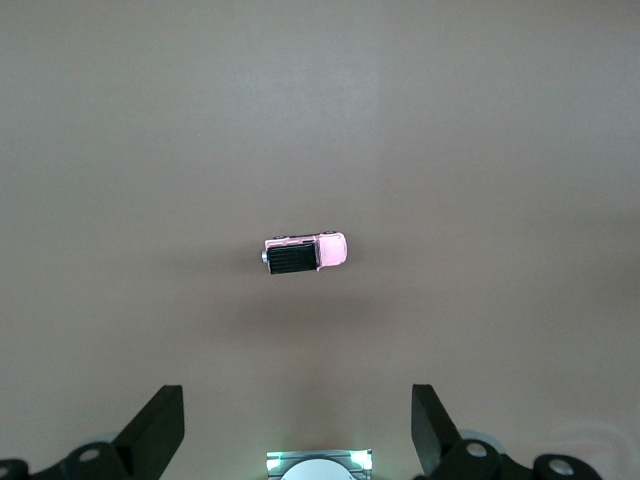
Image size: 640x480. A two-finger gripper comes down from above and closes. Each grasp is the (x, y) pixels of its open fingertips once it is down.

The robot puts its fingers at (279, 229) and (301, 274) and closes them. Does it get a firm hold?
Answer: Yes

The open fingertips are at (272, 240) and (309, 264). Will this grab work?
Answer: No

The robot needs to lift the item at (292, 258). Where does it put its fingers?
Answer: [[299, 224], [304, 278]]

